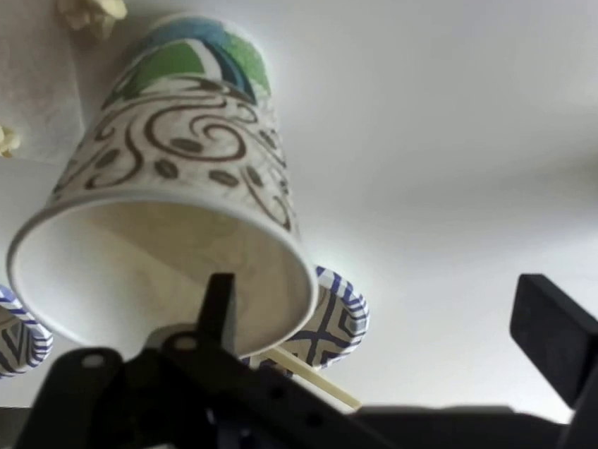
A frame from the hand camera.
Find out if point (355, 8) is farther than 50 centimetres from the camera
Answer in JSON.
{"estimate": false}
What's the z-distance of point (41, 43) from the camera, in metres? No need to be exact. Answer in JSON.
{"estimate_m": 0.21}
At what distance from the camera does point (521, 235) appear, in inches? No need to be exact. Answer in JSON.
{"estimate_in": 12}
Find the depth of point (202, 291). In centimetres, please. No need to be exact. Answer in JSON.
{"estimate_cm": 20}
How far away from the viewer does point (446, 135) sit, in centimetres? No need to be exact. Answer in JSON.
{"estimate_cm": 26}
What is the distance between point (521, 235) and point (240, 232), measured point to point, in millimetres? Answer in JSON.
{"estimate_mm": 194}
